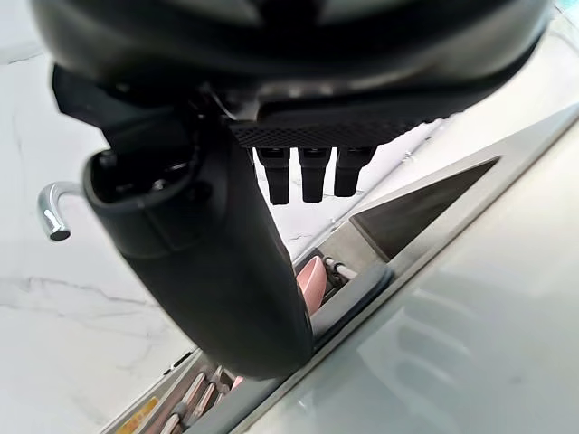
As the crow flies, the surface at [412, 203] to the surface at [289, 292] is 20.7 cm.
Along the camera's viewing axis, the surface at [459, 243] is 8.9 cm out.
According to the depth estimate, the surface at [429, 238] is 10.0 cm from the camera.
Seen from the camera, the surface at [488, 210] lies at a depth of 9.4 cm.
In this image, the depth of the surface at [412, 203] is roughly 24.6 cm.
